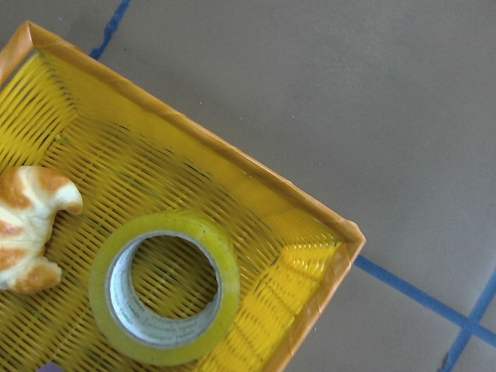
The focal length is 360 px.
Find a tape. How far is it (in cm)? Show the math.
Location: (152, 339)
Edge pixels: (88, 289), (239, 289)
Size in the image = 239 - 88 = 151 px
Physical size ≈ 11.0 cm
Distance = focal length * physical size / size in the image = 360 * 11.0 / 151 = 26.2 cm
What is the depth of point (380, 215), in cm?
31.2
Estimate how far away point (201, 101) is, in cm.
31.9
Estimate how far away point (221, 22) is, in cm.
32.2
